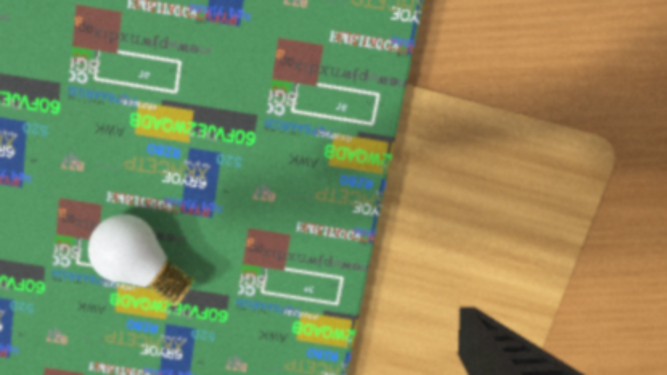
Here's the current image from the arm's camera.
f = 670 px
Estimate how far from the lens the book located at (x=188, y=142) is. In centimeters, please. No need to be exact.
roughly 23 centimeters

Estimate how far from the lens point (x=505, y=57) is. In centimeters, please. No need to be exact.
roughly 24 centimeters

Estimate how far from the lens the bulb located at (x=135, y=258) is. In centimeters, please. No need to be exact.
roughly 22 centimeters

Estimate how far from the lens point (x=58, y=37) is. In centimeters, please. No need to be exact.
roughly 22 centimeters

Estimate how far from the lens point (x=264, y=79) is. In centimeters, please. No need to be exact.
roughly 22 centimeters

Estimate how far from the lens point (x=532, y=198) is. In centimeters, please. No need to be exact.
roughly 25 centimeters

